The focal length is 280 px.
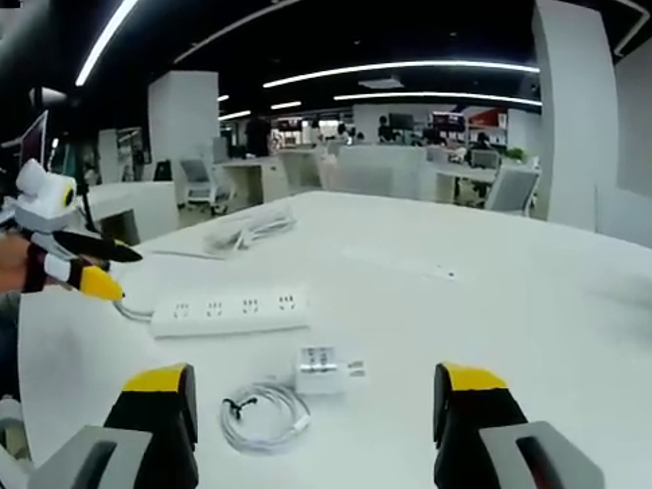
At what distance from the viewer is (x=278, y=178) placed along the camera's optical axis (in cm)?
301.9

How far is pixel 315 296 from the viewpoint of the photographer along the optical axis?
0.407 meters

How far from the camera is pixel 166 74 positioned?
3783 mm

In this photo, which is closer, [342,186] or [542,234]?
[542,234]

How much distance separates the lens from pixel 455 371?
9.1 cm

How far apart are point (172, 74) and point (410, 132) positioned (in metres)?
4.382

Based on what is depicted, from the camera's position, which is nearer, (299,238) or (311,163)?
(299,238)

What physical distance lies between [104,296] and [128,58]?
4.989 meters

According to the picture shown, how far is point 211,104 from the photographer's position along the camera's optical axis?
14.810 ft

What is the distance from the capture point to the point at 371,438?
18.5 cm

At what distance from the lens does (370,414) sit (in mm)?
209

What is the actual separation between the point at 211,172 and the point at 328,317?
3.075 m

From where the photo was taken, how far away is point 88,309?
0.346 metres

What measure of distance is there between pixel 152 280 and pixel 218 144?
167.32 inches

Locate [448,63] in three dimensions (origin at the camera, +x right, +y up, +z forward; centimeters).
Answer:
(198.8, 290.1, 357.3)

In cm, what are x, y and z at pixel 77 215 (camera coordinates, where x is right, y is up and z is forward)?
(-165.9, 20.3, 135.0)

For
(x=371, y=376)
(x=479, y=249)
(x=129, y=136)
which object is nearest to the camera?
(x=371, y=376)

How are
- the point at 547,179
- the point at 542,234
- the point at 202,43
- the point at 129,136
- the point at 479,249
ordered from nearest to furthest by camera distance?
the point at 479,249, the point at 542,234, the point at 547,179, the point at 202,43, the point at 129,136

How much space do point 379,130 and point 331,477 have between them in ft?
16.791

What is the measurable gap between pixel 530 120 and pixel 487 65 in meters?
1.319

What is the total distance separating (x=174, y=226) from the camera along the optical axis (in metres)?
2.211

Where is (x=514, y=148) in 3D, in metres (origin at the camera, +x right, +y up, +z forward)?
(3.351, 1.709, 4.023)

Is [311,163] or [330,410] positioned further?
[311,163]
